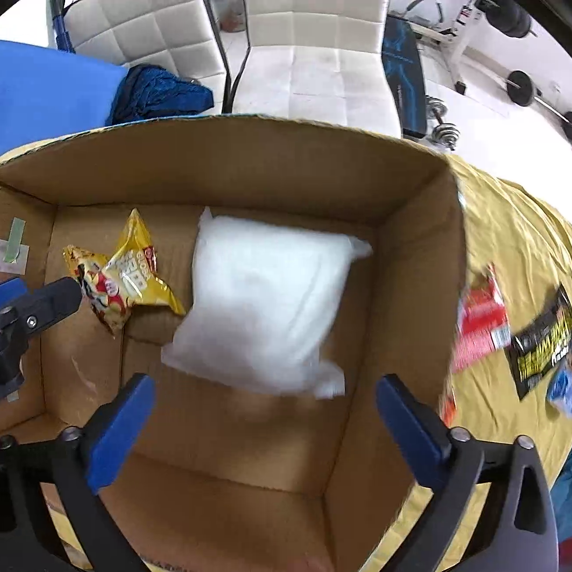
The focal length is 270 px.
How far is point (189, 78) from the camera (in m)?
0.538
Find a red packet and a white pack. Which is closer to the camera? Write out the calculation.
Red packet: pixel (480, 321), depth ~ 16.4 cm
White pack: pixel (266, 304), depth ~ 13.9 cm
Compare the depths: 13.9 < 16.4
Answer: white pack
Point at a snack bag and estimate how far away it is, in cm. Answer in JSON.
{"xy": [121, 275], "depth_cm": 16.0}
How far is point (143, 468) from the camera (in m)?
0.196
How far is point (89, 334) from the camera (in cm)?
21.4
